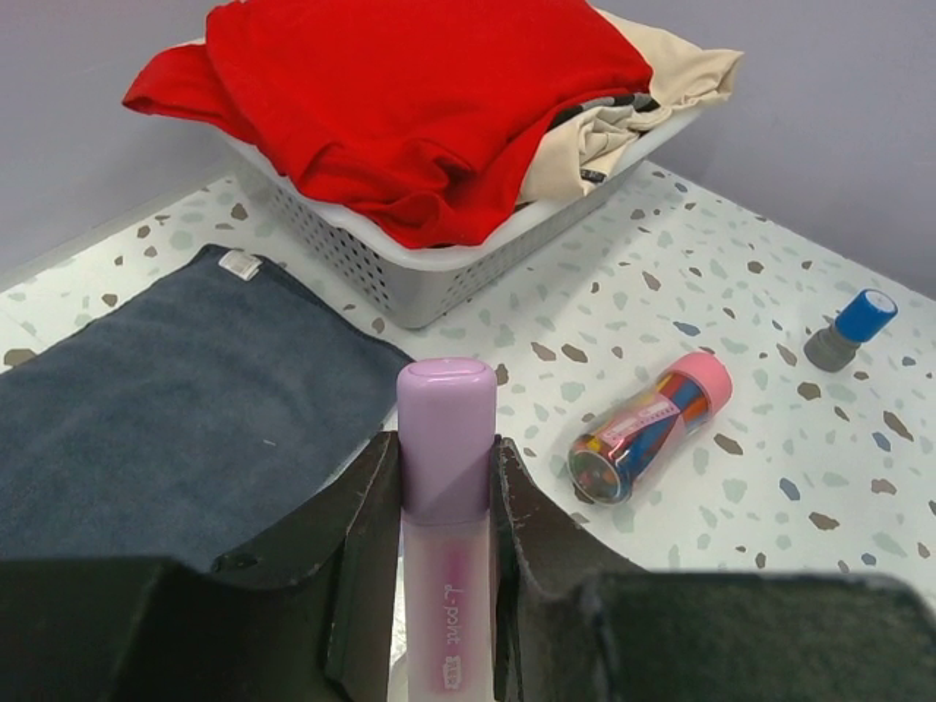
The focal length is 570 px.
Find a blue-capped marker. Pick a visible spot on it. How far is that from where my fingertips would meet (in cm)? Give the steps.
Where the fingertips would meet: at (445, 450), depth ≈ 14.8 cm
Blue-capped marker: at (834, 347), depth ≈ 42.7 cm
Forward = object depth - fingertip depth = 42.7 - 14.8 = 27.9 cm
Right of the fingertips ≈ 27.8 cm
Down from the fingertips ≈ -3.1 cm
Straight-line distance = √(forward² + right² + down²) = √(27.9² + 27.8² + (-3.1)²) = 39.5 cm
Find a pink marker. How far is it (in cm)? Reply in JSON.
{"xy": [446, 395], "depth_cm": 12.8}
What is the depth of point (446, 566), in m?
0.139
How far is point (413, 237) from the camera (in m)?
0.290
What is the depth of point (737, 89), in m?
0.563
